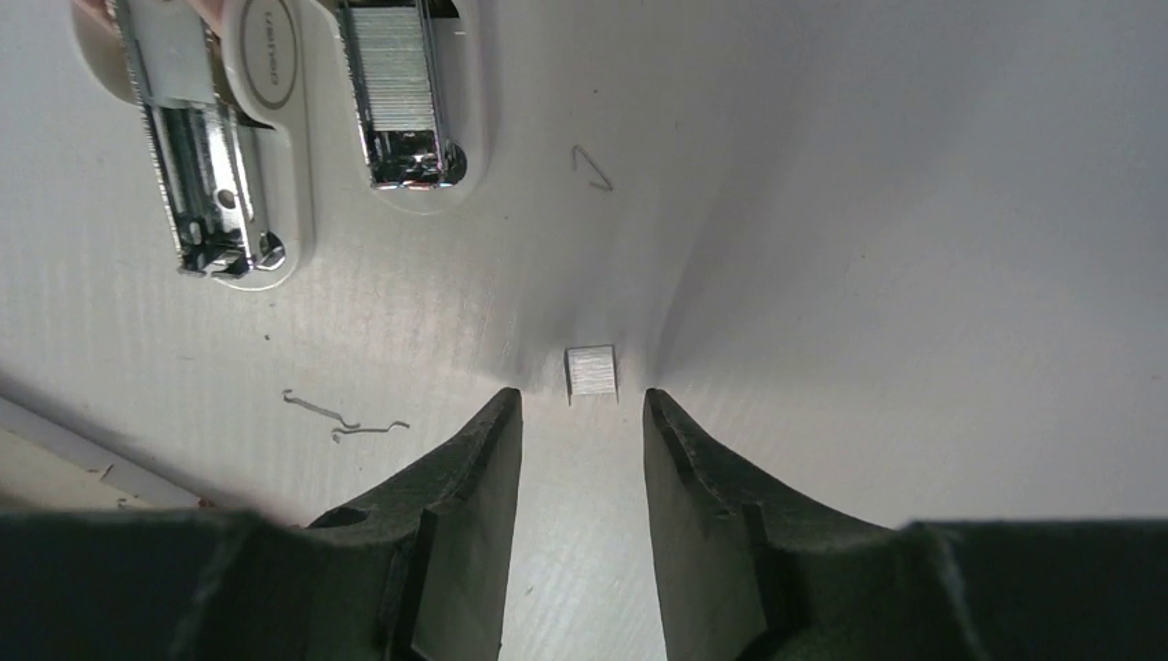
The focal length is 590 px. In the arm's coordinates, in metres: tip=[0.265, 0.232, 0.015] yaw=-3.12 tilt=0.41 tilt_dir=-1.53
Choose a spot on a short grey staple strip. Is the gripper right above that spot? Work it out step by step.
Short grey staple strip: at (592, 372)
Spot straight below the gripper: (582, 383)
Error right in the image ≈ 0.003 m
Error up in the image ≈ 0.004 m
Image right, in the arm's axes = (cos(yaw), sin(yaw)) = (cos(-3.12), sin(-3.12)) = (-1.000, -0.022)
Image up, in the arm's axes = (-sin(yaw), cos(yaw)) = (0.022, -1.000)
Move = error right · image right + error up · image up = 0.003 · (-1.000, -0.022) + 0.004 · (0.022, -1.000) = (-0.003, -0.004) m
Goal = tip + move = (0.265, 0.232) + (-0.003, -0.004) = (0.262, 0.228) m
Length of the move = √((-0.003)² + (-0.004)²) = 0.005 m
Lined up (within 0.02 m)? 0.005 < 0.02, so yes
